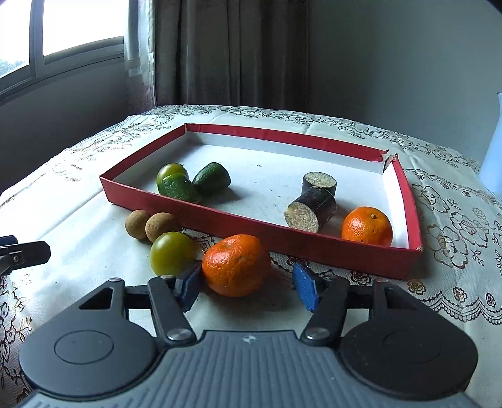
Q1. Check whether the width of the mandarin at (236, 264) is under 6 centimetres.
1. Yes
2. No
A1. 1

